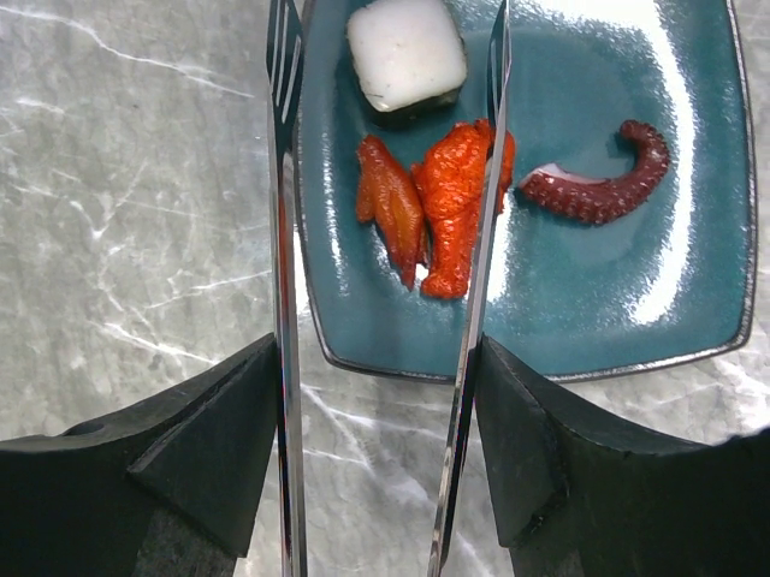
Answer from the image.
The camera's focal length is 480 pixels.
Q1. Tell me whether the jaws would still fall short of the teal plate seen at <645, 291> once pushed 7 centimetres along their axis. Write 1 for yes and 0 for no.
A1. 0

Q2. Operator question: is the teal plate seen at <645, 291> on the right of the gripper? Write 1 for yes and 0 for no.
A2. 1

